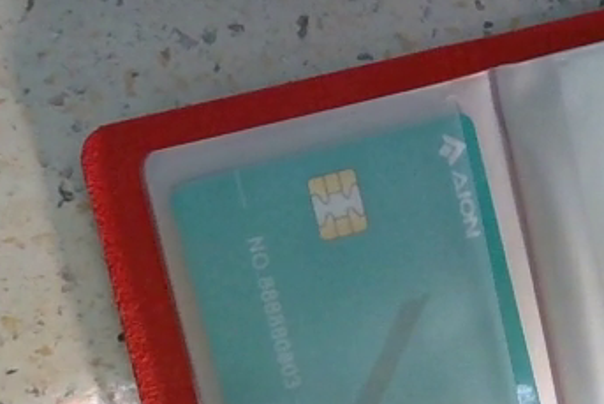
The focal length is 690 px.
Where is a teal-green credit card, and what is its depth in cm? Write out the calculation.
Location: (346, 263)
Opposite edges: (219, 390), (517, 321)
Apparent size = sqrt((517 - 219)^2 + (390 - 321)^2) = 306 px
Actual size ≈ 5.4 cm
Distance from the camera = focal length * actual size / apparent size = 690 * 5.4 / 306 = 12.2 cm
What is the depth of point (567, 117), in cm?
12.2
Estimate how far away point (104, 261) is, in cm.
12.4
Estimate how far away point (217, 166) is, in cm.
11.7
